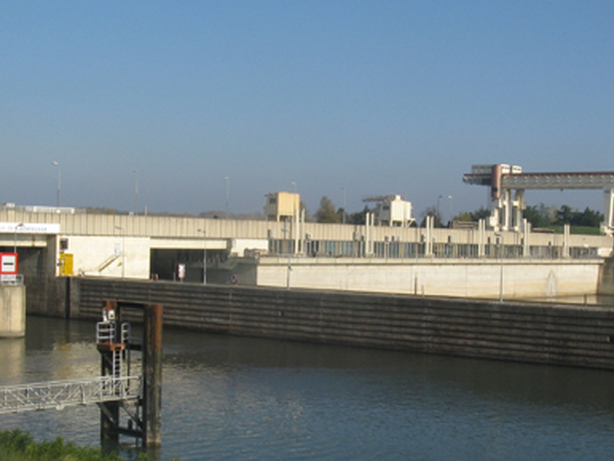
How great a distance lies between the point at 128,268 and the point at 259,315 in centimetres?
1455

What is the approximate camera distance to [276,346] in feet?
138

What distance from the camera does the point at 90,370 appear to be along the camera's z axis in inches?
1294

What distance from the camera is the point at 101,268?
54.7 metres

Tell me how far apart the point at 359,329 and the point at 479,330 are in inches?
244

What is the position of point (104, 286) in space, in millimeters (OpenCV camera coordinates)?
(-11776, 3278, 50232)

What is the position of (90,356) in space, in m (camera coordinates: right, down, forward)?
(-9.33, 5.44, 37.00)

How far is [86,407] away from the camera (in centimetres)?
2521

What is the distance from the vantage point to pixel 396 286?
6523 cm

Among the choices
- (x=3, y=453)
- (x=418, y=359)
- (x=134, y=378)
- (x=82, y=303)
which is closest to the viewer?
(x=3, y=453)

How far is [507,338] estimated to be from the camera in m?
37.8

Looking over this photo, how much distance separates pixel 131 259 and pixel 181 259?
1069cm

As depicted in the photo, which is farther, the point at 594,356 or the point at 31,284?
the point at 31,284

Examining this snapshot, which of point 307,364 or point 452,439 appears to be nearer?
point 452,439

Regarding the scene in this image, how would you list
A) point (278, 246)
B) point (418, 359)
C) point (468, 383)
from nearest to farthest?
point (468, 383)
point (418, 359)
point (278, 246)

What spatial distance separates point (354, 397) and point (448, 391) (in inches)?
151

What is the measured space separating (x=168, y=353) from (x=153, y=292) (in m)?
11.1

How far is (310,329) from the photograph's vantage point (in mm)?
43167

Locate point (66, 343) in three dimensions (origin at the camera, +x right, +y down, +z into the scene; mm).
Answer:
(-11547, 5453, 41305)

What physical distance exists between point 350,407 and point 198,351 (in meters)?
14.2

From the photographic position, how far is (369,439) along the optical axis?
22.2 metres

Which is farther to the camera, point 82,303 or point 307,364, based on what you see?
point 82,303

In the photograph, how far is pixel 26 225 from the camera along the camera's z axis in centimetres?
5139
